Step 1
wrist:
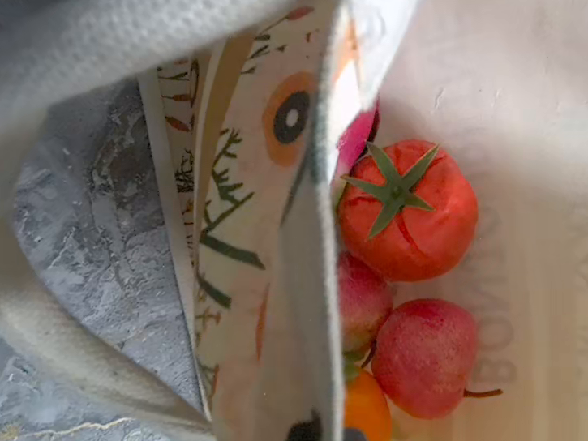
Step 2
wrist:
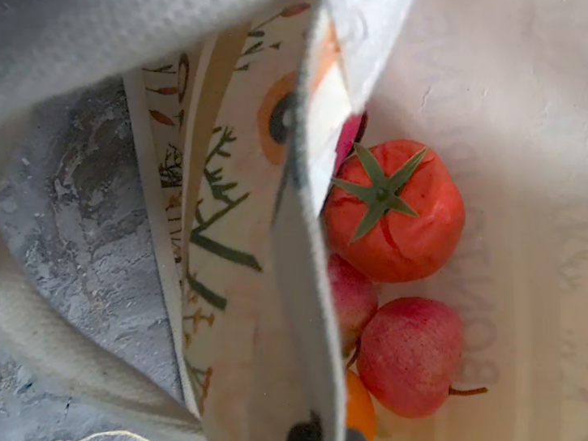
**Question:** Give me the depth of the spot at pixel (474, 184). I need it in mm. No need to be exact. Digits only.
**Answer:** 312

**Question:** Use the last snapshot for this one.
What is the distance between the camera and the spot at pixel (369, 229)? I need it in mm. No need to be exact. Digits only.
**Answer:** 277

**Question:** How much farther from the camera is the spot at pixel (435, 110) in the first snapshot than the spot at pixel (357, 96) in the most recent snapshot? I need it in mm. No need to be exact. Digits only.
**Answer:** 224

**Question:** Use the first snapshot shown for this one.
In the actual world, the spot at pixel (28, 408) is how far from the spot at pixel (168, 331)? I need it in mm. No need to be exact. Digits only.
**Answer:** 75

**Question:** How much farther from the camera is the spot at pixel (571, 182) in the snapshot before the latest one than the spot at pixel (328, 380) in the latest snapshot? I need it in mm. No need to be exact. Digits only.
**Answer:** 199

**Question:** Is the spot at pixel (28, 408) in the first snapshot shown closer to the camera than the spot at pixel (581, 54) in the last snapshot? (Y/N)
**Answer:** N

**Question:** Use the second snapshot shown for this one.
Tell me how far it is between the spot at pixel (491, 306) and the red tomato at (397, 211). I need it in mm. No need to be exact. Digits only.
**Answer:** 81

